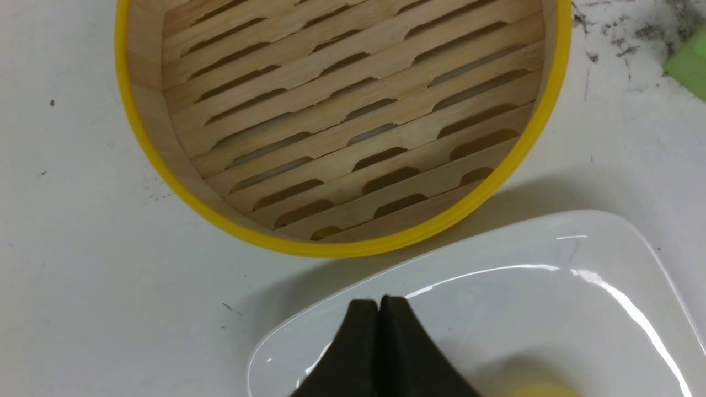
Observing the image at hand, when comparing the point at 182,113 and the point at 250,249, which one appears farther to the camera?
the point at 250,249

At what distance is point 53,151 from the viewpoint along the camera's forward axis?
33.6 cm

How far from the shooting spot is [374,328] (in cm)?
9.8

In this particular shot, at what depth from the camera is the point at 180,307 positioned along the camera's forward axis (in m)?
0.320

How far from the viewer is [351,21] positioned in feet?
0.901

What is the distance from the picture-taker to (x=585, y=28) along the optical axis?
0.926 ft

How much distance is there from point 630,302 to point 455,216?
119 millimetres

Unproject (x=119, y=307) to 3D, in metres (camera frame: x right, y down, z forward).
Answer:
(-0.154, 0.067, 0.327)

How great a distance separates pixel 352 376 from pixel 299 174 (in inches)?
8.14

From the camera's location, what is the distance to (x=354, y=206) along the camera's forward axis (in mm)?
276

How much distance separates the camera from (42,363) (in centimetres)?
33.6

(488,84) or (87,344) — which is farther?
(87,344)

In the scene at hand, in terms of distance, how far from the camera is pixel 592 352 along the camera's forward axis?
27.6 centimetres

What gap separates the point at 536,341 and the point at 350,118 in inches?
6.41

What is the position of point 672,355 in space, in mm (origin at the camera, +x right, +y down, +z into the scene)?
(170, 81, 267)

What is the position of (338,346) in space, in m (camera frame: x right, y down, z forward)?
(-0.003, 0.026, 0.091)

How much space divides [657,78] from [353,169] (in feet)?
0.574

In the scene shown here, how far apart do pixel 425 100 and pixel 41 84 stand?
0.853 ft

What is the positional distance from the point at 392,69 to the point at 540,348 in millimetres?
176

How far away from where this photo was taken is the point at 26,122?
0.339m
